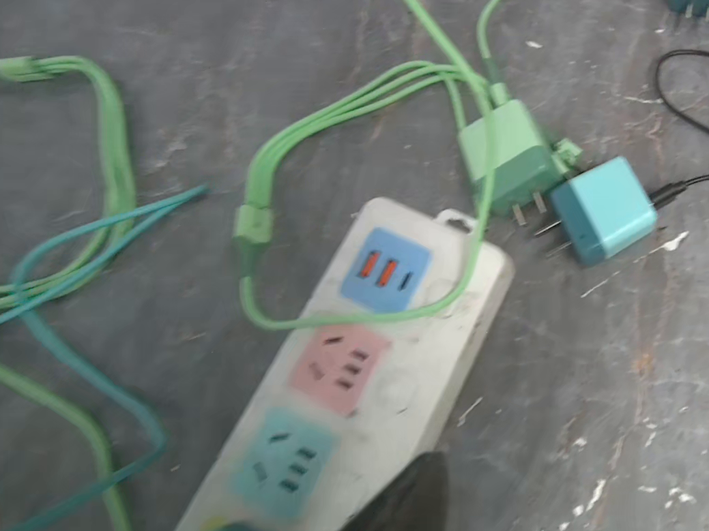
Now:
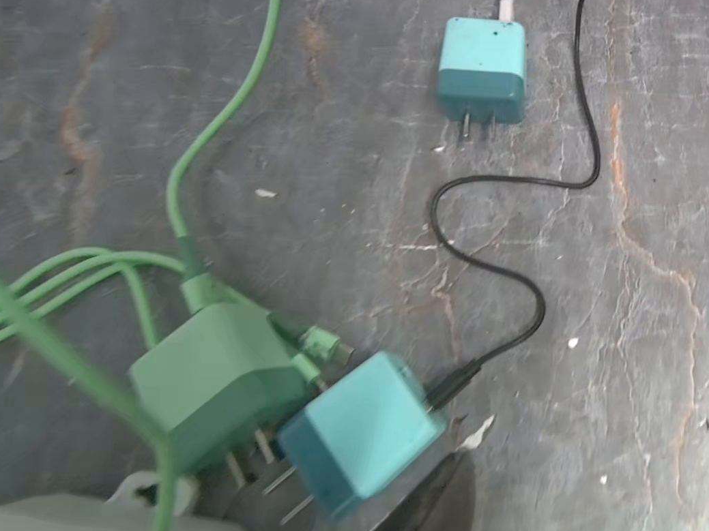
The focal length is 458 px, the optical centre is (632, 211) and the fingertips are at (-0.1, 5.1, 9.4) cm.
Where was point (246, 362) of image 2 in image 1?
[538, 138]
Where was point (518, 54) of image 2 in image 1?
out of view
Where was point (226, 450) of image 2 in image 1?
[511, 201]
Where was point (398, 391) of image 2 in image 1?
[632, 184]
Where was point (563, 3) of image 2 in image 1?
out of view
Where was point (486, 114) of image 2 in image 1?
[703, 6]
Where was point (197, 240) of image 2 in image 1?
[489, 68]
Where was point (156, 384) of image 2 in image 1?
[474, 145]
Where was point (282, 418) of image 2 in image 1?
[549, 187]
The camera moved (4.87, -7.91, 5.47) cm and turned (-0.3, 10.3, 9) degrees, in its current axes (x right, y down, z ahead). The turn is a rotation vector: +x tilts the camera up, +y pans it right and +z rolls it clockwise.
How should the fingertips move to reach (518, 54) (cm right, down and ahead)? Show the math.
Same point in image 1: out of view, so can't triangulate
Depth by eye: about 23.4 cm
Right of the camera: about -5.9 cm
Down from the camera: about -7.6 cm
From the fingertips = (right, down, depth) - fingertips = (-5.9, -7.6, 23.4) - (-0.1, 5.1, 9.4) = (-5.8, -12.7, 14.0) cm
Between the fingers? no
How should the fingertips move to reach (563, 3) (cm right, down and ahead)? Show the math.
Same point in image 1: out of view, so can't triangulate
Depth by eye: about 27.9 cm
Right of the camera: about -4.2 cm
Down from the camera: about -11.9 cm
From the fingertips = (right, down, depth) - fingertips = (-4.2, -11.9, 27.9) - (-0.1, 5.1, 9.4) = (-4.1, -17.0, 18.5) cm
Between the fingers? no
